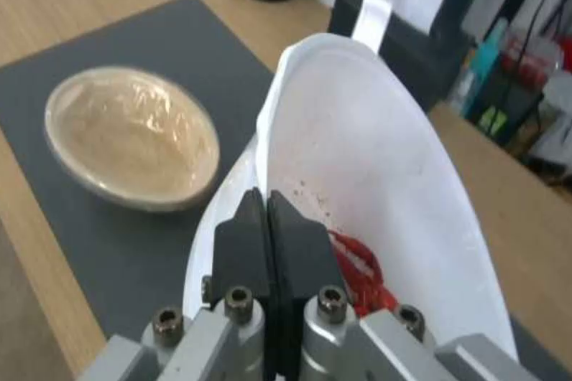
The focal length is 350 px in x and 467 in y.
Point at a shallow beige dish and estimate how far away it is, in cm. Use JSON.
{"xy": [126, 131], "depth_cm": 45.5}
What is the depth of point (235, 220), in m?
0.116
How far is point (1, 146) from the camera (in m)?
0.456
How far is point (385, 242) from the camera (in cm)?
24.4
